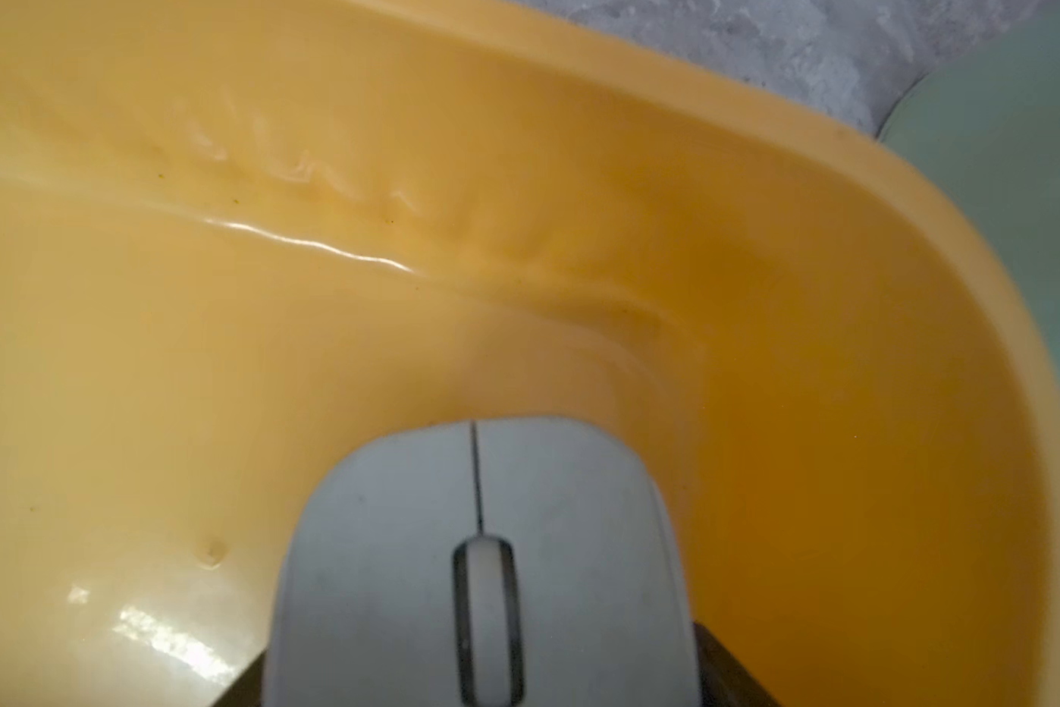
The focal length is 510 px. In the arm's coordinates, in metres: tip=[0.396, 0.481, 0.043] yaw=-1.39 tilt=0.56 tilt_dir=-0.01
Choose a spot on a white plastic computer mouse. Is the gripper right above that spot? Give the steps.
White plastic computer mouse: pixel (459, 545)
Spot straight below the gripper: (490, 607)
Error right in the picture ~ -0.010 m
Error up in the picture ~ 0.024 m
Picture right, in the arm's axes = (cos(yaw), sin(yaw)) = (cos(-1.39), sin(-1.39)) = (0.180, -0.984)
Picture up, in the arm's axes = (-sin(yaw), cos(yaw)) = (0.984, 0.180)
Move = error right * picture right + error up * picture up = -0.010 * (0.180, -0.984) + 0.024 * (0.984, 0.180) = (0.022, 0.014) m
Goal = tip + move = (0.396, 0.481) + (0.022, 0.014) = (0.418, 0.495) m
Length of the move = sqrt(0.022**2 + 0.014**2) = 0.026 m
Lined up (within 0.02 m)? 0.026 >= 0.02, so no
